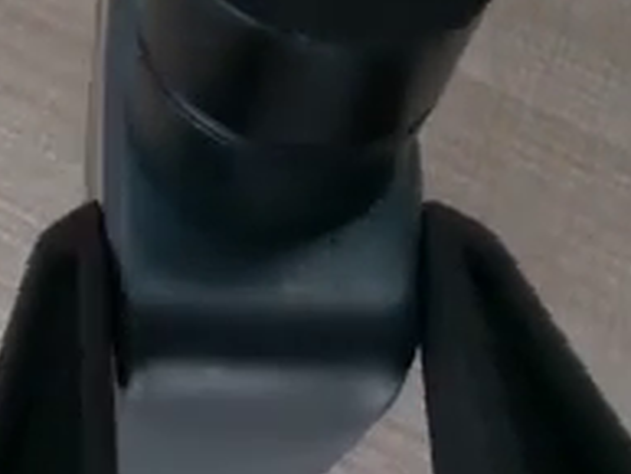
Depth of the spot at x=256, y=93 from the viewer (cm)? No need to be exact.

10 cm.

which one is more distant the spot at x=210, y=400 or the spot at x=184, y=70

The spot at x=210, y=400.

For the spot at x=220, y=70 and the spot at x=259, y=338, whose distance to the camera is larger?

The spot at x=259, y=338.

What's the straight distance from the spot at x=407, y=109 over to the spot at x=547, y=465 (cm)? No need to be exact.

3 cm.

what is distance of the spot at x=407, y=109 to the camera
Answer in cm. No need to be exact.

10 cm.

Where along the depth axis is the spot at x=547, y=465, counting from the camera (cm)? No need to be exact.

10 cm.

